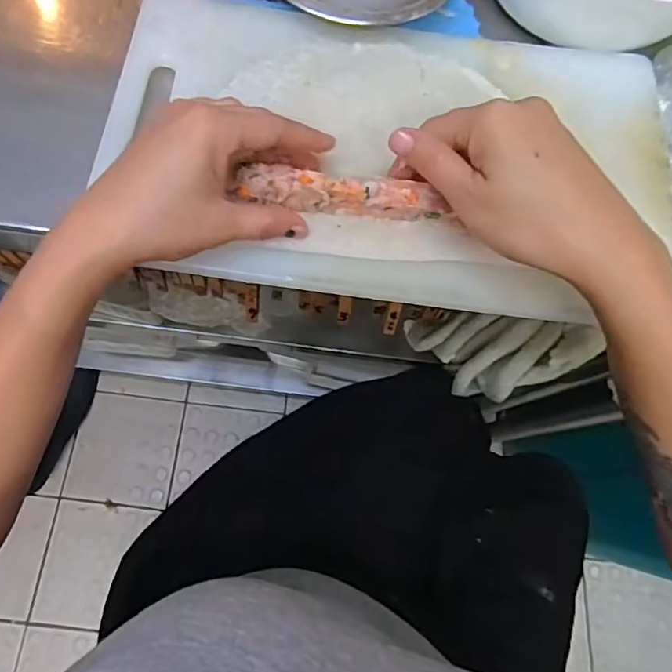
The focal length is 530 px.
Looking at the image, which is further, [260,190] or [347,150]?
[347,150]

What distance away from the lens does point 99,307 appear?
0.59 metres

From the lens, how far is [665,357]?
0.26 metres

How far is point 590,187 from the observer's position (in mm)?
249

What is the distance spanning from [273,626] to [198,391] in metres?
0.90

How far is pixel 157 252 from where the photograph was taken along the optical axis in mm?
258

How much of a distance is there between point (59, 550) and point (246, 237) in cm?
95.9

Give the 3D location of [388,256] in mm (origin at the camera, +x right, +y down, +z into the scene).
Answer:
(30, -50, 315)

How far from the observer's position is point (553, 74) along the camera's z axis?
0.37 m

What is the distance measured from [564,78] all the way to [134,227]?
0.32 metres

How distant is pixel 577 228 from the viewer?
246 millimetres

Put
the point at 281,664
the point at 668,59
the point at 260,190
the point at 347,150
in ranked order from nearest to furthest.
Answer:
1. the point at 281,664
2. the point at 260,190
3. the point at 347,150
4. the point at 668,59

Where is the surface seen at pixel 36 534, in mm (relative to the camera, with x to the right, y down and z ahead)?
(-555, 354, 990)

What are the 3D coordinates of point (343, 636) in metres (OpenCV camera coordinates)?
(0.001, 0.127, 0.254)

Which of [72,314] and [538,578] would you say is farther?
[538,578]

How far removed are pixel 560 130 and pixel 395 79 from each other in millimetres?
142

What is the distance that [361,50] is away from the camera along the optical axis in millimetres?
355

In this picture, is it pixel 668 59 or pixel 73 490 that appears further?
pixel 73 490

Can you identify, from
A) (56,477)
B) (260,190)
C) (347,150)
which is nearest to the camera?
(260,190)

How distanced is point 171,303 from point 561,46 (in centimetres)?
39.6

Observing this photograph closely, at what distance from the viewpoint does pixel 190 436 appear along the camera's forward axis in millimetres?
1085

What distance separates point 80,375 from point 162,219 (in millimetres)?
896

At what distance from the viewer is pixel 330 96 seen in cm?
34.4
